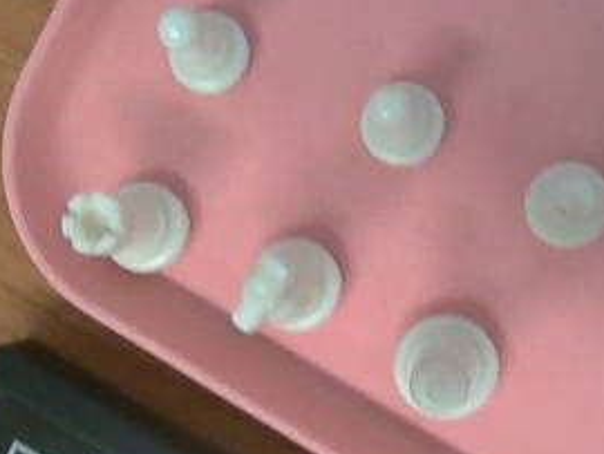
The estimated depth of the spot at x=470, y=285 from the camera is 16.6 centimetres.
By my estimate, the spot at x=184, y=142 is 18.1 centimetres from the camera.
The Euclidean distance from the spot at x=260, y=303 to the spot at x=448, y=388 measures 4.1 centimetres.
In camera coordinates, the spot at x=448, y=388 has a depth of 16.1 centimetres.
The Euclidean distance from the spot at x=70, y=48 to the spot at x=470, y=285 measures 9.1 centimetres.
Measured from the camera, the spot at x=506, y=103 is 16.7 centimetres away.
